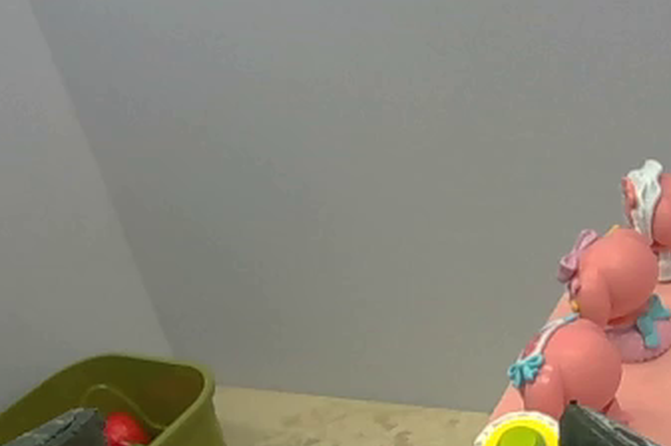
How much does the wrist need to advance for the fingertips to be even with the toy at x=662, y=202?
1) 472 mm
2) 221 mm
3) 48 mm
4) 103 mm

2

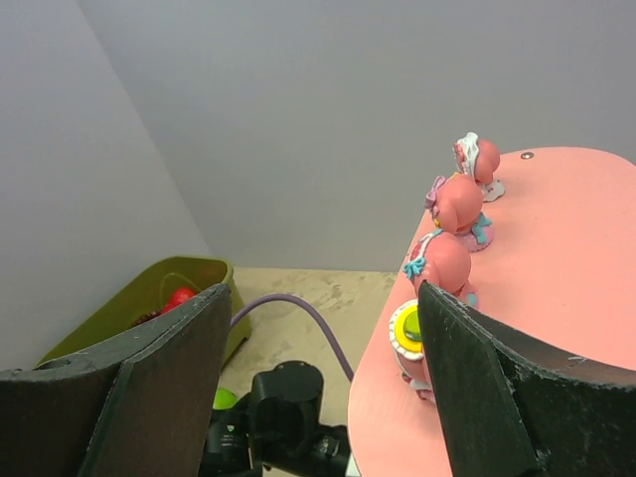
How much does the wrist need to advance for the fingertips to be even with the pink toy at x=478, y=158?
1) 194 mm
2) 390 mm
3) 782 mm
4) 97 mm

1

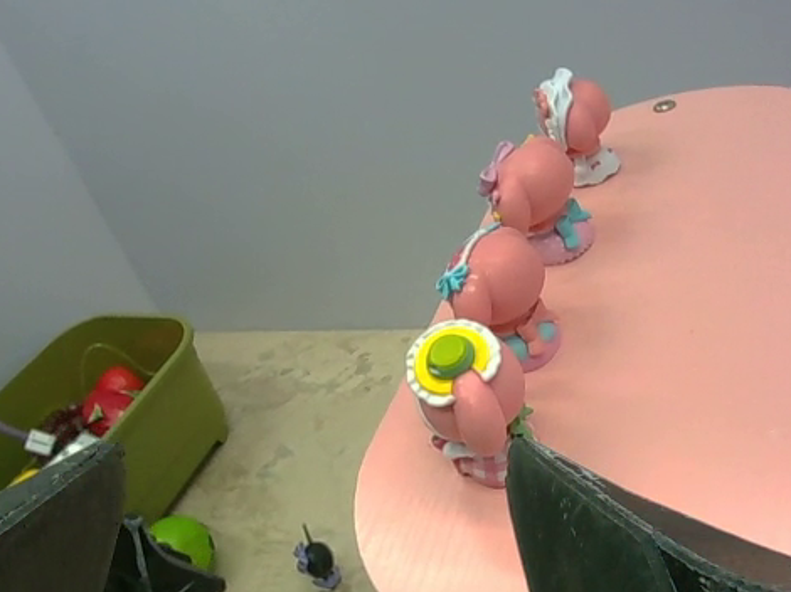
How much does the wrist need to advance for the fingertips to be even with the toy at x=571, y=103?
1) 249 mm
2) 384 mm

1

